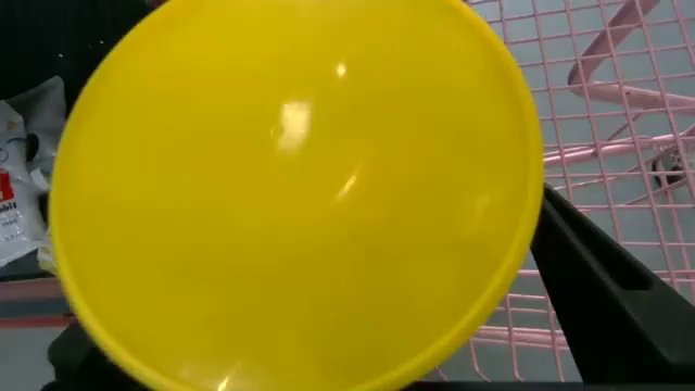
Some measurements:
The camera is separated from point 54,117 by 20.4 inches.
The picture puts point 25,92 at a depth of 20.8 inches.
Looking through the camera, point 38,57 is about 19.3 inches away.
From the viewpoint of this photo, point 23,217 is 18.4 inches away.
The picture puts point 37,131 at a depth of 19.6 inches.
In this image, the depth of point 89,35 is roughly 17.8 inches.
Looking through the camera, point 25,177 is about 18.6 inches away.
